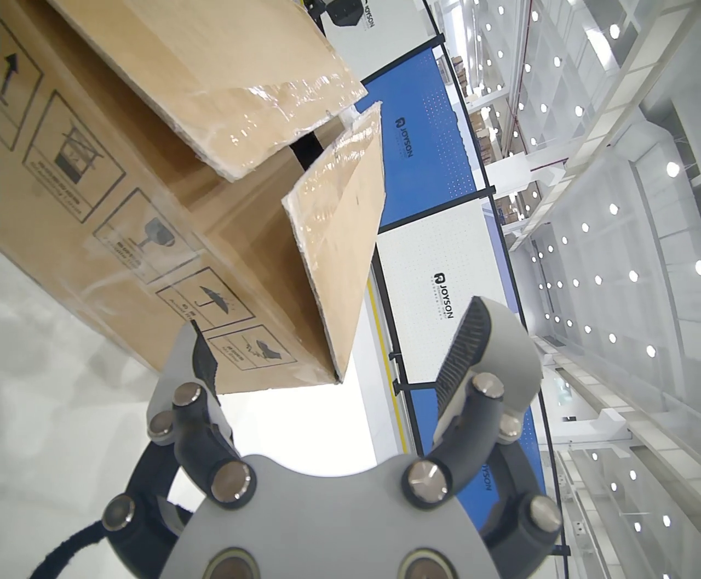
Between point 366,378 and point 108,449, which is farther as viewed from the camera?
point 366,378

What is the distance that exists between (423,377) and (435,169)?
186.4cm

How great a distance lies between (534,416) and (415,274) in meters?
1.45

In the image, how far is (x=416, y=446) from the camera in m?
2.41

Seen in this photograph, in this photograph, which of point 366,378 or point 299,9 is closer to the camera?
point 299,9

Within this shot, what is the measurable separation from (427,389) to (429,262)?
3.679 ft

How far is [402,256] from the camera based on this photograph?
8.096ft

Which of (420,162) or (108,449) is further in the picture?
(420,162)

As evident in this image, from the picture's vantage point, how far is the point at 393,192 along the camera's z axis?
8.130ft

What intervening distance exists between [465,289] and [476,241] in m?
0.41

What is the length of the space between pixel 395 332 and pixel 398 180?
4.718ft

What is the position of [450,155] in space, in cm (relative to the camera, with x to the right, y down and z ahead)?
(96.2, -119.9, 223.4)

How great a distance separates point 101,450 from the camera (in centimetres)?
19.2

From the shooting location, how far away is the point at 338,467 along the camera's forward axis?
0.43 meters

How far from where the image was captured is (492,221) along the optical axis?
6.958ft

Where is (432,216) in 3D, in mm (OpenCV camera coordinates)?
(824, -682, 2327)

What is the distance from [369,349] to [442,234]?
3.895ft

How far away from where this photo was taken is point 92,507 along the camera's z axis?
0.18 m

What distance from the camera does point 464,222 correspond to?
2.21 m

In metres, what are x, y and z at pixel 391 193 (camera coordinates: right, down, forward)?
(0.487, -0.939, 2.484)

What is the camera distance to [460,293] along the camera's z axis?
7.344 feet
